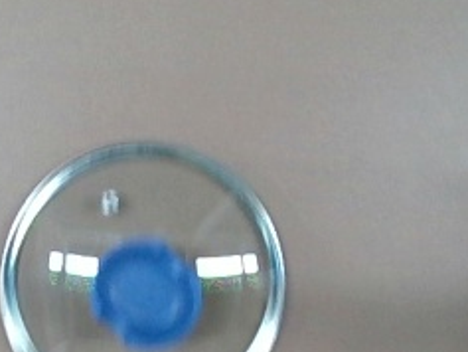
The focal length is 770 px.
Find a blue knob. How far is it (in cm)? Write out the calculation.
Pixel: (145, 295)
Opposite edges: (107, 255), (186, 335)
Span in the image = √((186 − 107)² + (335 − 255)²) = 112 px
Physical span ≈ 6.3 cm
Distance = focal length × physical span / span in the image = 770 × 6.3 / 112 = 43.3 cm
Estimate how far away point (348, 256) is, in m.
0.478
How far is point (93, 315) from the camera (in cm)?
47.2
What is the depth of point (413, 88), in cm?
47.2
